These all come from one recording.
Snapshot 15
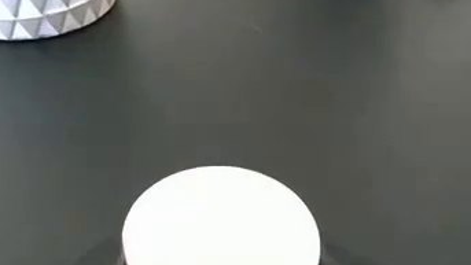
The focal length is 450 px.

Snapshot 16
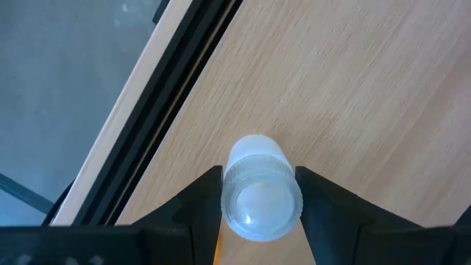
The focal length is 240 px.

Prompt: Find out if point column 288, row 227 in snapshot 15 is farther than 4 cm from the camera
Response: yes

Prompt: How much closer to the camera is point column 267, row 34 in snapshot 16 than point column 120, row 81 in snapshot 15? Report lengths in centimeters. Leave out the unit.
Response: 11.0

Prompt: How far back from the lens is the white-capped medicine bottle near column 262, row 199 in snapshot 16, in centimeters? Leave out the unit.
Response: 7.9

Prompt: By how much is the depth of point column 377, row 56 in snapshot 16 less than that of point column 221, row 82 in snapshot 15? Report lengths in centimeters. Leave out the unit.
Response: 11.5

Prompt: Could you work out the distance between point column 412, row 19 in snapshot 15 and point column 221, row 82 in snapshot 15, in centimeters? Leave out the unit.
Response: 15.2

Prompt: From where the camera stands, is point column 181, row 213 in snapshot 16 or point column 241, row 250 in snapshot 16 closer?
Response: point column 181, row 213 in snapshot 16

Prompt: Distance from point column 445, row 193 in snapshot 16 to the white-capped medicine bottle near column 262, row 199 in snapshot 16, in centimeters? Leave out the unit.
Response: 15.4

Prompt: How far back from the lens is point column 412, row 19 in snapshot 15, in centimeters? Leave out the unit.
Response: 32.9

